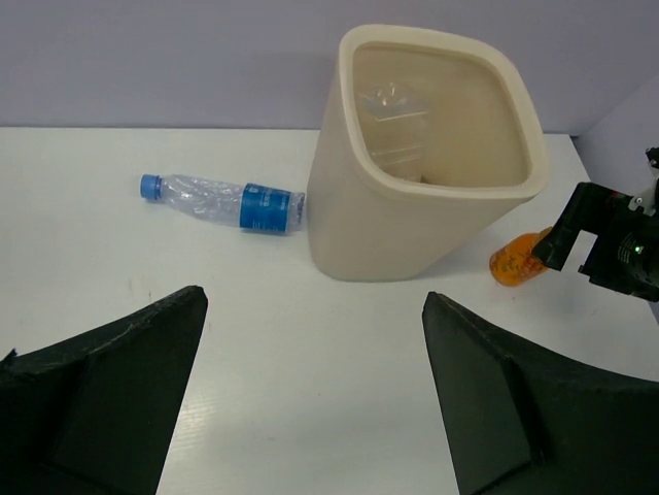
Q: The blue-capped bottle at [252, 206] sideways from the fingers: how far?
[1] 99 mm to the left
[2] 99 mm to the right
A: 1
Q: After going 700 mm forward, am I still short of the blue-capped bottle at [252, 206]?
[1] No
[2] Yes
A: 1
